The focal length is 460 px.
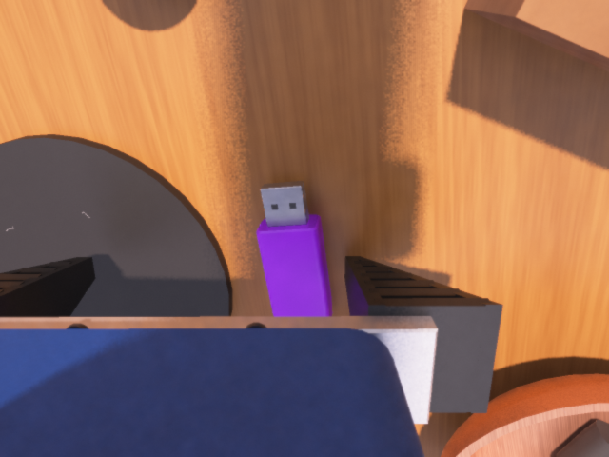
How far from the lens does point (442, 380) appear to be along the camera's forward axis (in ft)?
0.32

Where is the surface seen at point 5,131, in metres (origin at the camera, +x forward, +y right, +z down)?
(0.142, -0.092, -0.030)

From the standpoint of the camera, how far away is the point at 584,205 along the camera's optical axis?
126 millimetres

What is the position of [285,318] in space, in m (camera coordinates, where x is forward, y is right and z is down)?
(0.092, -0.004, 0.018)

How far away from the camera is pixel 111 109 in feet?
0.44

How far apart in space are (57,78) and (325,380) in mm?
117

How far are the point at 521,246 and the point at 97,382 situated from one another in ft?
0.38

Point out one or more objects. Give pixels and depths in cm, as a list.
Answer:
- coaster [111,227]: 14.7 cm
- plug [293,252]: 13.4 cm

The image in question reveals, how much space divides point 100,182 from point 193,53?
49 millimetres

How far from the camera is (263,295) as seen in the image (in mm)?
156

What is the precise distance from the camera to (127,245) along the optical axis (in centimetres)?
14.9

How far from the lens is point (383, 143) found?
12.6 cm

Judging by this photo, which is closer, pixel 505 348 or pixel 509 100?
pixel 509 100

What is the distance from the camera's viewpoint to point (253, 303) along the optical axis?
158 mm

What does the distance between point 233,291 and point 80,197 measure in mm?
57

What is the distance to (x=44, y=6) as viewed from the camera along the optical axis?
0.404 feet
